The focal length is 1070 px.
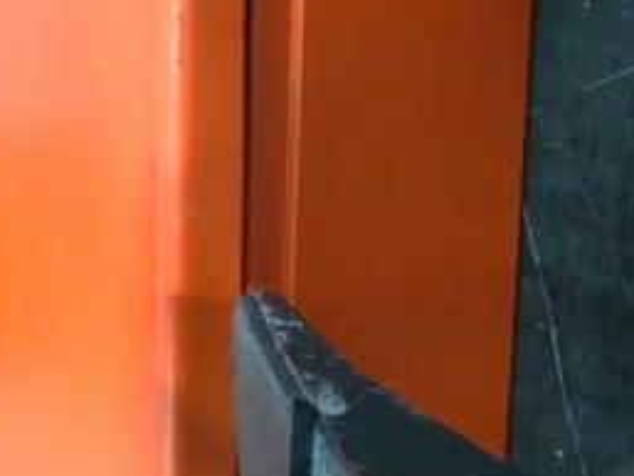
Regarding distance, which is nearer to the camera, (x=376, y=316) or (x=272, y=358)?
(x=272, y=358)

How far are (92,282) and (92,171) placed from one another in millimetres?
20

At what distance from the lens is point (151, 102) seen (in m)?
0.17

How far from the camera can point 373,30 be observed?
178mm

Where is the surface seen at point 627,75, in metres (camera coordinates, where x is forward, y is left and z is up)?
(0.185, -0.050, 0.027)

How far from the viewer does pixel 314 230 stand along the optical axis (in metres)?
0.18

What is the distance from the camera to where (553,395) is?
0.20 metres

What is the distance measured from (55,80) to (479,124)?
77 millimetres

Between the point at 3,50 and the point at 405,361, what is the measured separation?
104mm

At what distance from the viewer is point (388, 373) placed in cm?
18.9

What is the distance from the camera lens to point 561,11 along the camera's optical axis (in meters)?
0.19

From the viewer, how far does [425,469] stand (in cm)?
8.5

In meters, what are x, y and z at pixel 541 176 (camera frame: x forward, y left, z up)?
(0.200, -0.039, 0.011)

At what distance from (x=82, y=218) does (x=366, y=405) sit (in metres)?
0.10

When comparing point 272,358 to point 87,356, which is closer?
point 272,358

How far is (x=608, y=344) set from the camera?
192 mm

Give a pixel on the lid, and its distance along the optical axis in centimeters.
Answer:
[65,80], 19.3 centimeters
